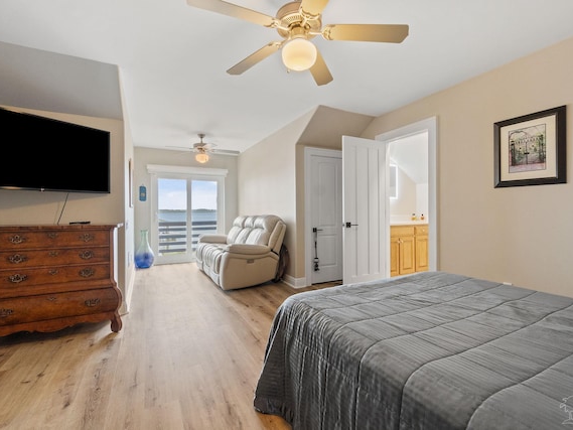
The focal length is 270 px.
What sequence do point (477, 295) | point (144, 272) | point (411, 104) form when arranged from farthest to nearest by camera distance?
point (144, 272)
point (411, 104)
point (477, 295)

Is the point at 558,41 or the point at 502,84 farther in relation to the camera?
the point at 502,84

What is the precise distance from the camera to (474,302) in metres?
1.28

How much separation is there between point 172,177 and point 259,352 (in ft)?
15.8

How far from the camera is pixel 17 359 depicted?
6.75ft

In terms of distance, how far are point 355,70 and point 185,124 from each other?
106 inches

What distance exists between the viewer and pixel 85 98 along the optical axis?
2.64 metres

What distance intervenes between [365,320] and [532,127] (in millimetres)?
2326

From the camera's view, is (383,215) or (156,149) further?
(156,149)

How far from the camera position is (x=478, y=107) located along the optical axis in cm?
252

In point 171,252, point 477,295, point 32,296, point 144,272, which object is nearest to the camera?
point 477,295

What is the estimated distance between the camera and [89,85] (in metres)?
2.51

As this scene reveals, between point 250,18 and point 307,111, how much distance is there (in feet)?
6.98

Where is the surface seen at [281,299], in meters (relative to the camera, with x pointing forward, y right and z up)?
(3.41, -0.06, -1.07)

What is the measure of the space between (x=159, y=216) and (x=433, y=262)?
5.23m

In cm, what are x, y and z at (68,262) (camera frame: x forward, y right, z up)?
(236, -185, -40)

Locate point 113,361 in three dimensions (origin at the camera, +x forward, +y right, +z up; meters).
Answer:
(2.02, -1.27, -1.07)

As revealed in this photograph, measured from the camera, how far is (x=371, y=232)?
11.7ft

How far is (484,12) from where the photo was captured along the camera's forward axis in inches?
67.4

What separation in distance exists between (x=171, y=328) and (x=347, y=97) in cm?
305

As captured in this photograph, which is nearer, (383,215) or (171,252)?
(383,215)

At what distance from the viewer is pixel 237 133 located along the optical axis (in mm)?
4589

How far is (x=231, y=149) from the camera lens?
19.1 ft
